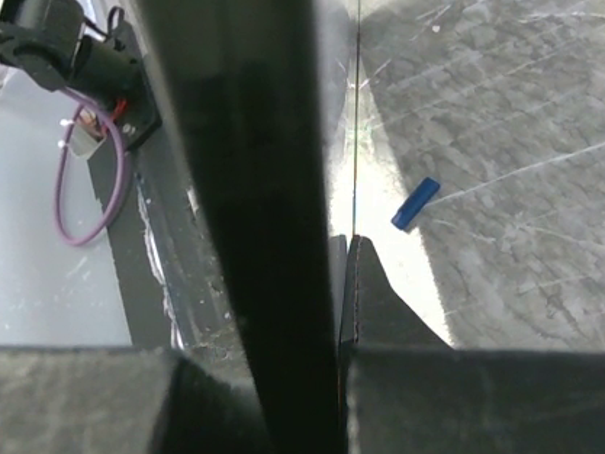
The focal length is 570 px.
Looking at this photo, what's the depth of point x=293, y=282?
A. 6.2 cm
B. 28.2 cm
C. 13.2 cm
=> A.
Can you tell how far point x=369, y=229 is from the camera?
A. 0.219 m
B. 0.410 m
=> B.
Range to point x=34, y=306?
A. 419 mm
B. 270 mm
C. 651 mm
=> C.
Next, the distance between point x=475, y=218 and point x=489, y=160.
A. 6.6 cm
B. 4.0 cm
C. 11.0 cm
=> B.
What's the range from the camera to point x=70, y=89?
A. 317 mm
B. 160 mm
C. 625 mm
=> C.
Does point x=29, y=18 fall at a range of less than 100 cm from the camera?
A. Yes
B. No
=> A.
